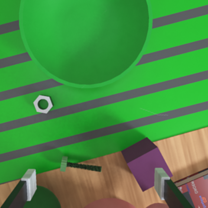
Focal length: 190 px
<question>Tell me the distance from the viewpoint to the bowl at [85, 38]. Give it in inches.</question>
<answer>Roughly 7.1 inches.</answer>
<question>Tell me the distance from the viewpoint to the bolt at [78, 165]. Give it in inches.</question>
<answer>Roughly 7.3 inches.</answer>
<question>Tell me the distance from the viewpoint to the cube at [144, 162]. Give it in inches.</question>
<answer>Roughly 6.7 inches.</answer>
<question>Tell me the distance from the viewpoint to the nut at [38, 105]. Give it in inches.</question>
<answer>Roughly 7.1 inches.</answer>
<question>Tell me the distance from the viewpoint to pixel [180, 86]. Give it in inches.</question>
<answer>Roughly 7.8 inches.</answer>
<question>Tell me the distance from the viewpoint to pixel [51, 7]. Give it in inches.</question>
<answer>Roughly 6.6 inches.</answer>
